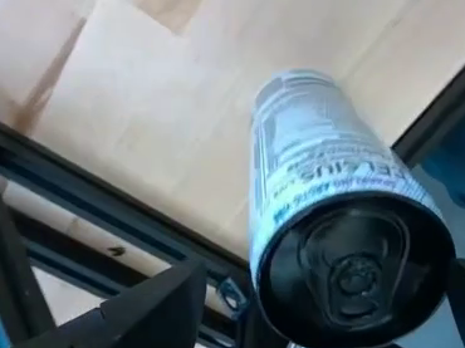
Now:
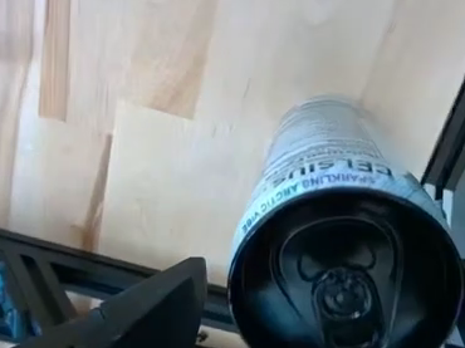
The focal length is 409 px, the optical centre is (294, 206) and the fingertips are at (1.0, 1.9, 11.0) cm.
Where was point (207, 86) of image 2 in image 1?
[204, 9]
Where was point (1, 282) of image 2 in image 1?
out of view
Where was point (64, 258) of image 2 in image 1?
out of view
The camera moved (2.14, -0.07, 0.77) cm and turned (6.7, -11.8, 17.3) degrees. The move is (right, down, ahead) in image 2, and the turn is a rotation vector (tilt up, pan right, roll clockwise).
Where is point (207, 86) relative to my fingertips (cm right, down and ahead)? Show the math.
Match in image 1: (204, 9)
Lens distortion: small
Corrected for the turn = (204, 9) rotated by (-6.7, 11.8, -17.3) degrees = (247, 90)
Disparity in x = 247 - 207 = 40 px
Pixels from centre = 247 - 294 = -47 px
Depth = (focal length · move right - pixels from centre · move ahead) / disparity = (409 · 2.14 - (-47) · 0.77) / 40 = (875.26 - (-36.19)) / 40 = 911.45 / 40 = 22.8 cm
Right of the camera = (x - centre x) · depth / focal length = (207 - 294) · 22.8 / 409 = -4.8 cm
Down from the camera = (y - centre y) · depth / focal length = (86 - 206) · 22.8 / 409 = -6.7 cm
Offset = (right, down, depth) - fingertips = (-4.8, -6.7, 22.8) - (1.0, 1.9, 11.0) = (-5.8, -8.6, 11.8) cm
Between the fingers? no
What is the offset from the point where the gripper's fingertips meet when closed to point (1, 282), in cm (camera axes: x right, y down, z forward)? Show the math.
Match in image 1: out of view, so can't triangulate
Estimated depth ≈ 22.5 cm
Right of the camera ≈ -16.3 cm
Down from the camera ≈ 4.2 cm
Offset = (right, down, depth) - fingertips = (-16.3, 4.2, 22.5) - (1.0, 1.9, 11.0) = (-17.3, 2.3, 11.5) cm
Between the fingers? no
